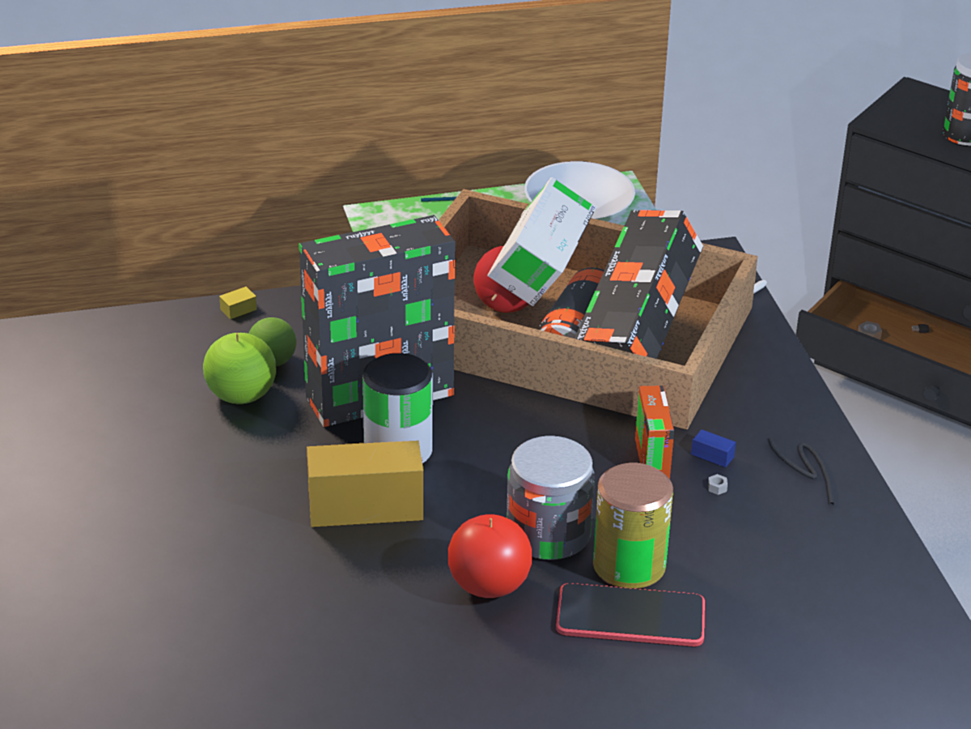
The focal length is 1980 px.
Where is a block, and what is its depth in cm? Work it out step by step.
Position in the image: (365, 483)
Endpoints: (308, 486), (422, 480)
Apparent span = √((422 − 308)² + (486 − 480)²) = 114 px
True span ≈ 11.7 cm
Distance from the camera = focal length × true span ÷ apparent span = 1980 × 11.7 ÷ 114 = 203.2 cm
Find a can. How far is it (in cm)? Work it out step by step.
Position in the image: (632, 525)
Endpoints: (627, 587), (637, 463)
Apparent span = √((637 − 627)² + (587 − 463)²) = 124 px
True span ≈ 12.6 cm
Distance from the camera = focal length × true span ÷ apparent span = 1980 × 12.6 ÷ 124 = 201.2 cm
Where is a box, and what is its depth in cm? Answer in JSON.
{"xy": [655, 428], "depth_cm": 208.4}
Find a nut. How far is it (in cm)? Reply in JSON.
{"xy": [717, 484], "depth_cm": 211.1}
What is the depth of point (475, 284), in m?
2.354
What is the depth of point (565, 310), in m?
2.254
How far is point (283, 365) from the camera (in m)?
2.288
